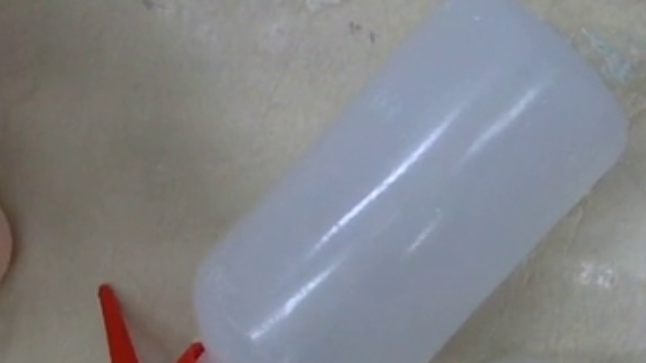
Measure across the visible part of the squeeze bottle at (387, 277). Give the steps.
True size: about 5.4 cm
Opposite edges: (288, 173), (445, 339)
Size in the image = sqrt((445 - 288)^2 + (339 - 173)^2) = 228 px
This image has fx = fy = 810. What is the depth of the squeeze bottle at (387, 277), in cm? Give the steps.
Distance = focal length * true size / size in the image = 810 * 5.4 / 228 = 19.2 cm
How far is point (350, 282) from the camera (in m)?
0.180
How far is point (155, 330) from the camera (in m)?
0.236
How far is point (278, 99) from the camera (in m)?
0.237
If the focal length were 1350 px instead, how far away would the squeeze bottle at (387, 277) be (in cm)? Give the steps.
Distance = focal length * true size / size in the image = 1350 * 5.4 / 228 = 32.0 cm
